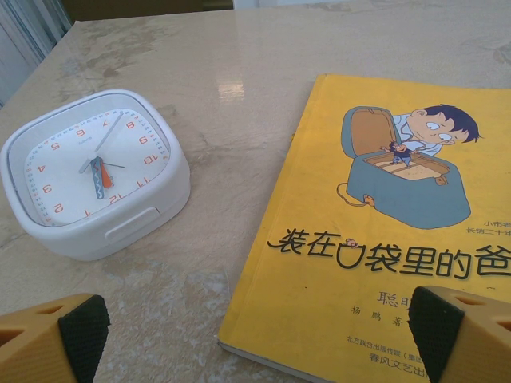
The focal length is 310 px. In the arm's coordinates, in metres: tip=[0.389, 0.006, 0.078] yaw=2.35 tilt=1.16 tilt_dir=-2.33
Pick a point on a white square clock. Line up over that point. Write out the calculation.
White square clock: pixel (92, 171)
Going straight down, the gripper lands at: (262, 344)
Error right in the picture ≈ -0.094 m
Error up in the picture ≈ 0.084 m
Picture right, in the arm's axes = (cos(yaw), sin(yaw)) = (cos(2.35), sin(2.35)) = (-0.703, 0.711)
Picture up, in the arm's axes = (-sin(yaw), cos(yaw)) = (-0.711, -0.703)
Move = error right · picture right + error up · picture up = -0.094 · (-0.703, 0.711) + 0.084 · (-0.711, -0.703) = (0.006, -0.126) m
Target = tip + move = (0.389, 0.006) + (0.006, -0.126) = (0.395, -0.120) m
Length of the move = √(0.006² + (-0.126)²) = 0.126 m
Already lined up (within 0.02 m)? 0.126 ≥ 0.02, so no
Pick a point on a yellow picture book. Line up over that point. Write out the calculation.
Yellow picture book: pixel (375, 231)
Going straight down, the gripper lands at: (262, 344)
Error right in the picture ≈ 0.058 m
Error up in the picture ≈ 0.051 m
Picture right, in the arm's axes = (cos(yaw), sin(yaw)) = (cos(2.35), sin(2.35)) = (-0.703, 0.711)
Picture up, in the arm's axes = (-sin(yaw), cos(yaw)) = (-0.711, -0.703)
Move = error right · picture right + error up · picture up = 0.058 · (-0.703, 0.711) + 0.051 · (-0.711, -0.703) = (-0.077, 0.005) m
Target = tip + move = (0.389, 0.006) + (-0.077, 0.005) = (0.312, 0.011) m
Length of the move = √((-0.077)² + 0.005²) = 0.077 m
Already lined up (within 0.02 m)? 0.077 ≥ 0.02, so no
